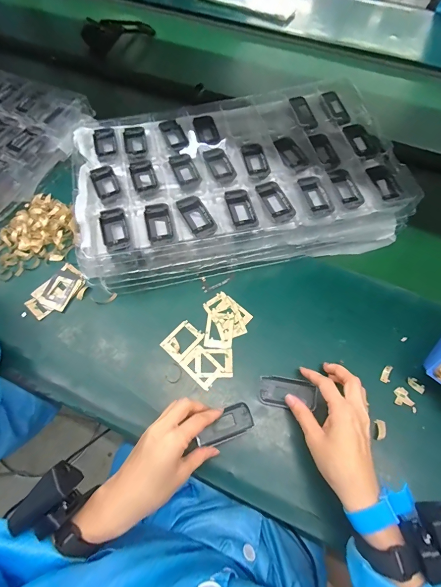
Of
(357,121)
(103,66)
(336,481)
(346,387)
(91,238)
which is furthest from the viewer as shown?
(103,66)

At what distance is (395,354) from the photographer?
43.1cm

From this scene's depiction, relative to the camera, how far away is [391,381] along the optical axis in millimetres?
415

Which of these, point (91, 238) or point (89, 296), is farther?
point (89, 296)

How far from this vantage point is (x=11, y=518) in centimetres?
29.0

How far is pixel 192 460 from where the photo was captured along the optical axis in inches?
13.47

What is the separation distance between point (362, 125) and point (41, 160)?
1.897ft

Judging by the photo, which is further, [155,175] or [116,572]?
[155,175]

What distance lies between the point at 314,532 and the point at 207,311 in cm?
29.7

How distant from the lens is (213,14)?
0.91m

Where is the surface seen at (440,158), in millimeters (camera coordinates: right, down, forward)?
(456, -280, 629)

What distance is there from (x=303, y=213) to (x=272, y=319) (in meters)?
0.17

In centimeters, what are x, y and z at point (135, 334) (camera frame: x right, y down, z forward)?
(-12.5, 6.1, 44.7)

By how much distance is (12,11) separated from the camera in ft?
2.87

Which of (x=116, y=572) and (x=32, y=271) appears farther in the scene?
(x=32, y=271)

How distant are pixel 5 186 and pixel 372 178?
1.992 feet

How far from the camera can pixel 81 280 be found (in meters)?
0.48

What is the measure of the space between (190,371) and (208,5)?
1.07 m

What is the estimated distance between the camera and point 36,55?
2.704ft

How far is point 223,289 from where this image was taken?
1.554ft

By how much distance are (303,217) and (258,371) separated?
0.764 feet

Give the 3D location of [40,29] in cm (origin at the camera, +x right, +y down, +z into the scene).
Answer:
(-54.7, -80.3, 92.1)

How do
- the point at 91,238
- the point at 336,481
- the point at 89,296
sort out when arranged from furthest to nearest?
the point at 89,296 > the point at 91,238 > the point at 336,481
